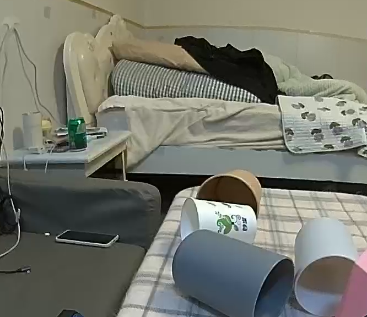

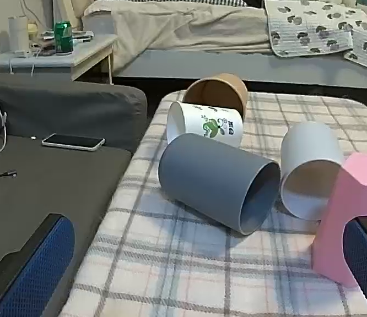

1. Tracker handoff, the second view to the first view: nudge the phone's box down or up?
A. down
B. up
A.
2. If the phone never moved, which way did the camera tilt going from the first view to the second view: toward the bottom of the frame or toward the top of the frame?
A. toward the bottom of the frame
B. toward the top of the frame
A.
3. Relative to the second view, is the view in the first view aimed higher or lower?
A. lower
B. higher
B.
